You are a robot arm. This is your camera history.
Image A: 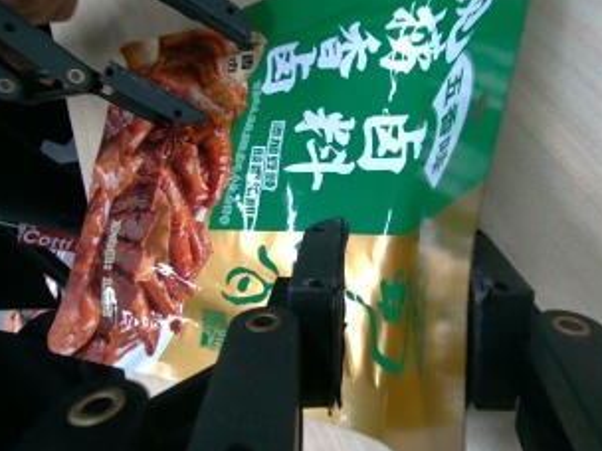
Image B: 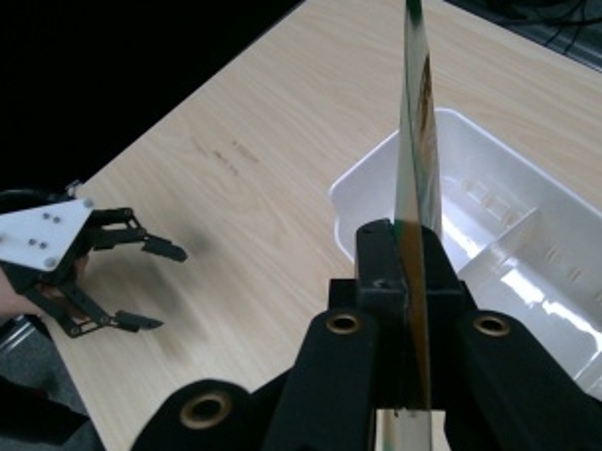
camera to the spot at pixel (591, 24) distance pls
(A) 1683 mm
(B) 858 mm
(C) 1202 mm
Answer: (C) 1202 mm
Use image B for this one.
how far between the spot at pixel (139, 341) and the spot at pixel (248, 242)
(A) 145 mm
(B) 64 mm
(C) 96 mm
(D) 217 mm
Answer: (A) 145 mm
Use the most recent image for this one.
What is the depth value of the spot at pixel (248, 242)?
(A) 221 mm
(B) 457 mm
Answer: (B) 457 mm
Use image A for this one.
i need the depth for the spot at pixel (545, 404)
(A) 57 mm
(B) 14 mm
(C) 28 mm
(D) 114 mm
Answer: (A) 57 mm
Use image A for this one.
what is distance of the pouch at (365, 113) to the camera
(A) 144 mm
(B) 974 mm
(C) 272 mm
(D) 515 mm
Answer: (A) 144 mm
